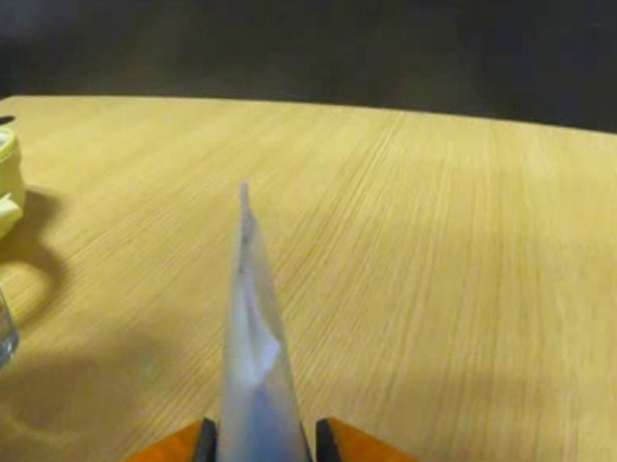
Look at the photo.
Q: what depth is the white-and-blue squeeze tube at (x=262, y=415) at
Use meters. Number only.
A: 0.11
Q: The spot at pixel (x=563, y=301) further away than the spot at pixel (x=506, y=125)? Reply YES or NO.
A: NO
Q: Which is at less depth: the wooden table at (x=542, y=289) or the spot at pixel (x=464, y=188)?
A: wooden table at (x=542, y=289)
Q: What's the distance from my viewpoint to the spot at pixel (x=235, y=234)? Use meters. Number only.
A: 0.33
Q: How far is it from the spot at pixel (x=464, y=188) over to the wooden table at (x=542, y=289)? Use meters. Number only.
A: 0.14
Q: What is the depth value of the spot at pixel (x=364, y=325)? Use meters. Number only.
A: 0.25
